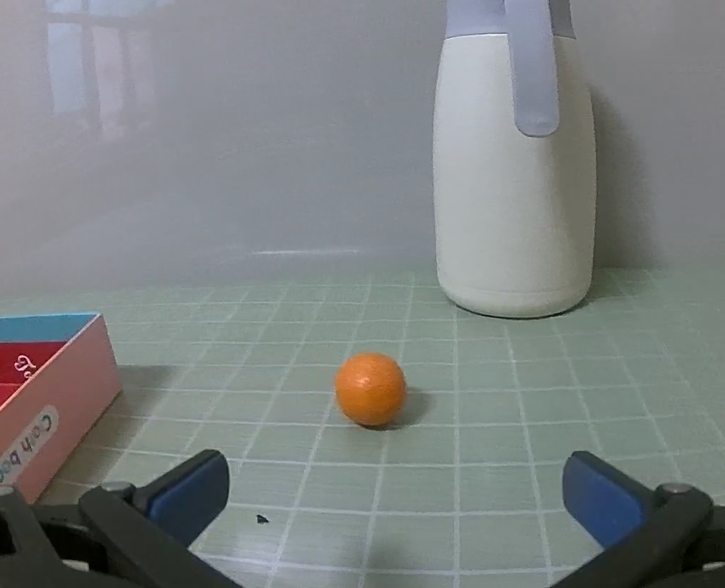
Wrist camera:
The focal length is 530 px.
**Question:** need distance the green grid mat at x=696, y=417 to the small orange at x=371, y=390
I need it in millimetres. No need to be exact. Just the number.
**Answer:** 186

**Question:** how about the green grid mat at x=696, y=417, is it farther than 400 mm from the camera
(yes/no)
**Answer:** No

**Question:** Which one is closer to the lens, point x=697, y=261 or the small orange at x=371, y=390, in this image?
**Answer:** small orange at x=371, y=390

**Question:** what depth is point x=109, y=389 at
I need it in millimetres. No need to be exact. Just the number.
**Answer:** 327

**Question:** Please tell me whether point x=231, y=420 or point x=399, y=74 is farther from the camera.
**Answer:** point x=399, y=74

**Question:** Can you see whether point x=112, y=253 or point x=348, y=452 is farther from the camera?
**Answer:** point x=112, y=253

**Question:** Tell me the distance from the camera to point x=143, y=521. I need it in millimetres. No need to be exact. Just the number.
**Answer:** 76

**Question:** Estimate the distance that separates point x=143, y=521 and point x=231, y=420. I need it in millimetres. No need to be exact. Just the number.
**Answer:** 234

